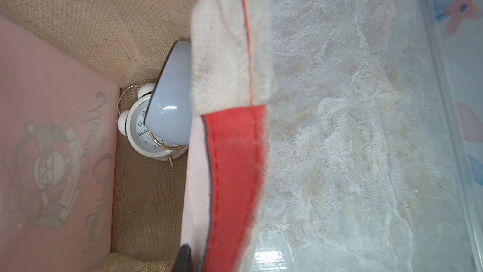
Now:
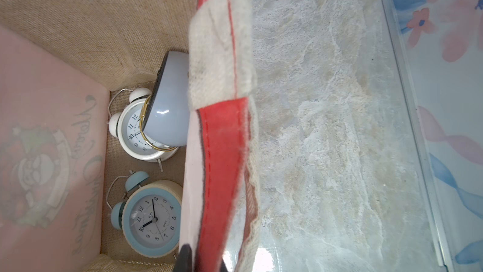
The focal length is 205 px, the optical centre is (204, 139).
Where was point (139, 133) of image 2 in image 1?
[147, 131]
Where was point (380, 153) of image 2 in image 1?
[412, 155]
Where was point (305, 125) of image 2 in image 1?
[326, 125]
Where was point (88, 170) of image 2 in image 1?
[96, 171]
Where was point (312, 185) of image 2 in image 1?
[332, 190]
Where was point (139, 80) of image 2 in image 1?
[148, 76]
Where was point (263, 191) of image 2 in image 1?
[279, 195]
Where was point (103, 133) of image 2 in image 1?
[112, 131]
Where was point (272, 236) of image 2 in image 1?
[288, 244]
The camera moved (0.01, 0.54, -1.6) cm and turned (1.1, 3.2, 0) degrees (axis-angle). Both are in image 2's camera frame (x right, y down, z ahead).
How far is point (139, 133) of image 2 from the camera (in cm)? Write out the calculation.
Same point in image 1: (147, 131)
Lens distortion: small
Without the rotation = (147, 131) rotated by (-1.1, -3.2, 0) degrees = (134, 135)
Disparity in x = 134 - 139 = -5 px, too small to triangulate
Estimated depth ≈ 28.2 cm
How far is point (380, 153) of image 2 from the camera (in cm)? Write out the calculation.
Same point in image 1: (412, 155)
Lens distortion: small
Without the rotation = (412, 155) rotated by (-1.1, -3.2, 0) degrees = (390, 158)
Disparity in x = 390 - 380 = 10 px
Pixels from centre = 390 - 204 = 186 px
Depth = (focal length · move right - pixels from centre · move ahead) / disparity = (205 · 0.01 - 186 · (-1.6)) / 10 = (2.05 - (-297.6)) / 10 = 299.65 / 10 = 30.0 cm
